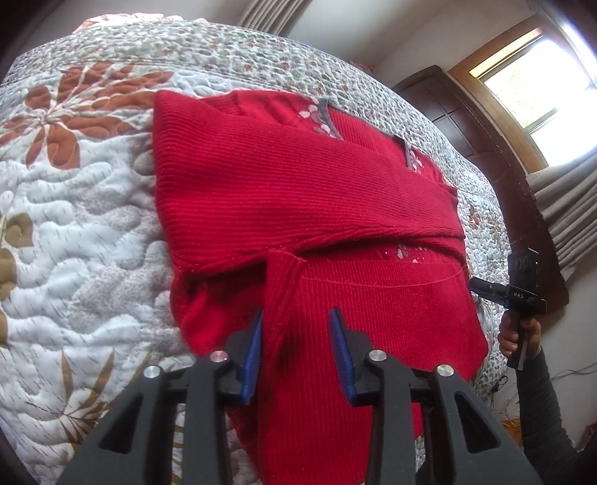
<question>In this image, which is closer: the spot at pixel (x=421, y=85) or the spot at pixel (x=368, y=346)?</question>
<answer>the spot at pixel (x=368, y=346)</answer>
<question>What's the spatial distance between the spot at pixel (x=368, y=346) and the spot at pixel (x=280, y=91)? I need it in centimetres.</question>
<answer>~26.7 cm</answer>
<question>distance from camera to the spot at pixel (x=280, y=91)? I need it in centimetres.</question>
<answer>~21.7 cm</answer>
